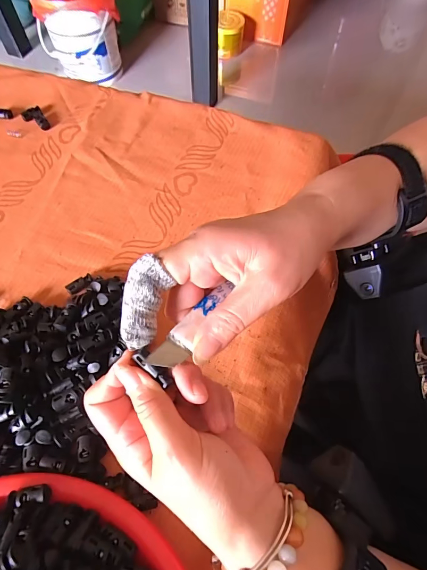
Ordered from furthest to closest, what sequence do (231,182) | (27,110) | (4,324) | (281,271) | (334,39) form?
(334,39), (27,110), (231,182), (4,324), (281,271)

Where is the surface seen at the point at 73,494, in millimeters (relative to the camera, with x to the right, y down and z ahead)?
(-101, 152, 208)

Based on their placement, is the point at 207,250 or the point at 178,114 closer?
the point at 207,250

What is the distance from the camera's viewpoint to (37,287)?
329 mm

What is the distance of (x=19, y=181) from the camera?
0.409 meters

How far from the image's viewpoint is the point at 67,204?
38.7 centimetres

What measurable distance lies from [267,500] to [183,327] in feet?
0.360

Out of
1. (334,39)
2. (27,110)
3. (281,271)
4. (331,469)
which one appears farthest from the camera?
(334,39)

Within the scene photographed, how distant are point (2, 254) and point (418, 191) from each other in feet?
1.287

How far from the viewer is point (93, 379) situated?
247 mm

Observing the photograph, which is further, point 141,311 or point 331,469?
point 331,469

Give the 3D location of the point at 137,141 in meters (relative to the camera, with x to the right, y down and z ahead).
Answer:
(-0.100, -0.178, 0.448)

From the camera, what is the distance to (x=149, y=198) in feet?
1.294

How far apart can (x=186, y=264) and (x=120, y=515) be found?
182 millimetres

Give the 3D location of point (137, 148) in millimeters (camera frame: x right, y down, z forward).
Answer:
(-98, -167, 441)

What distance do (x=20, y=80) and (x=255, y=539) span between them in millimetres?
631

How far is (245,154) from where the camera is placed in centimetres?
43.2

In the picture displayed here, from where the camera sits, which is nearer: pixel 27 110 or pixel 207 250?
pixel 207 250

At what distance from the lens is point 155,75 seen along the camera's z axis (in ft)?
5.349

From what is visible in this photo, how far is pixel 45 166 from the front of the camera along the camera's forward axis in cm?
42.2

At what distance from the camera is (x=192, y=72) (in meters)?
1.437

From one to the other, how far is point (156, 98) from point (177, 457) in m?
0.474

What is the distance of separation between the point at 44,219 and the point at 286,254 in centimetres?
31.1
